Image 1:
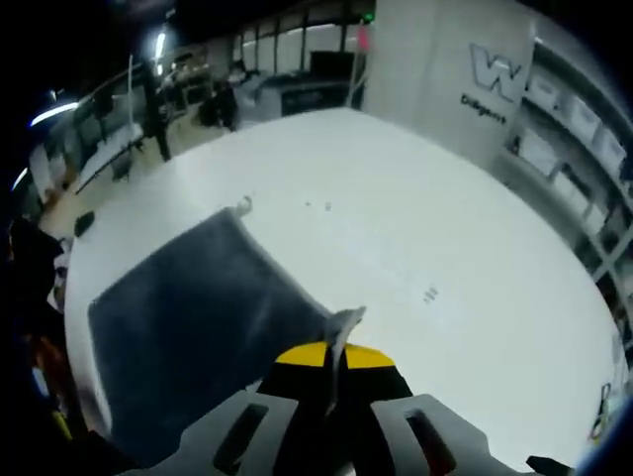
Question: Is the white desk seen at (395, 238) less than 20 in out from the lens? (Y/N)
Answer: Y.

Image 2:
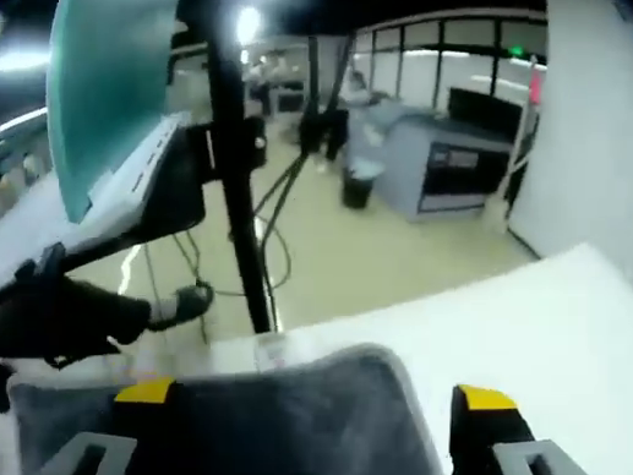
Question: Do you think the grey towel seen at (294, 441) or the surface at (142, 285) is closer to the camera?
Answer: The grey towel seen at (294, 441).

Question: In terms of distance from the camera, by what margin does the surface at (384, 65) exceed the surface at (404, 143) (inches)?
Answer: About 93.7 in.

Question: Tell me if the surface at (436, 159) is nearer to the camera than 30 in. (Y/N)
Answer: N.

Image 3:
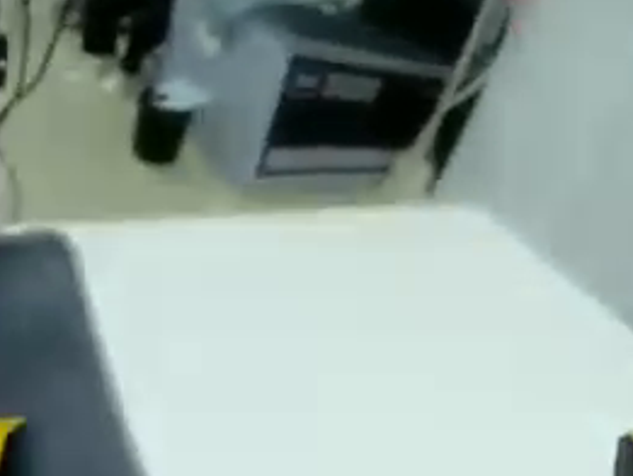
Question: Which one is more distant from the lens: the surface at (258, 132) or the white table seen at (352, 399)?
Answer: The surface at (258, 132).

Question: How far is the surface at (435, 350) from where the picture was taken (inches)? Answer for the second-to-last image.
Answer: About 7.3 in.

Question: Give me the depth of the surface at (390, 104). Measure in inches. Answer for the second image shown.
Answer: About 71.3 in.

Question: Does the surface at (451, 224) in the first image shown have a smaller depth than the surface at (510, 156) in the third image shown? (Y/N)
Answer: Y.

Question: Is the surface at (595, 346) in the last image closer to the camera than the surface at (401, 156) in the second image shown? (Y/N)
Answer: Y.

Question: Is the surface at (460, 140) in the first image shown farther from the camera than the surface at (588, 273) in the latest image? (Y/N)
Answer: N.

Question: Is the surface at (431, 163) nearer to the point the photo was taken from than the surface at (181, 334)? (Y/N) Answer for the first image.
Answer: N.

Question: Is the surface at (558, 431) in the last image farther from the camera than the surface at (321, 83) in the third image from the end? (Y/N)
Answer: N.

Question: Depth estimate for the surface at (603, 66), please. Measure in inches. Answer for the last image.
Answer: About 78.7 in.

